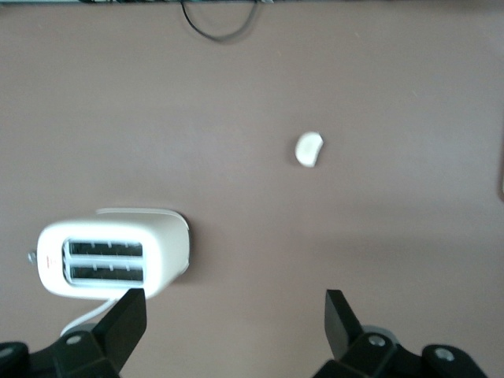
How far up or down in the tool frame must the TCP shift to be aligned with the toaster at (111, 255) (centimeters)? 8.0 down
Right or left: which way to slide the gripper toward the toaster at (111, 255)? left
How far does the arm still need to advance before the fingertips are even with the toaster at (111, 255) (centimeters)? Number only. 35.9
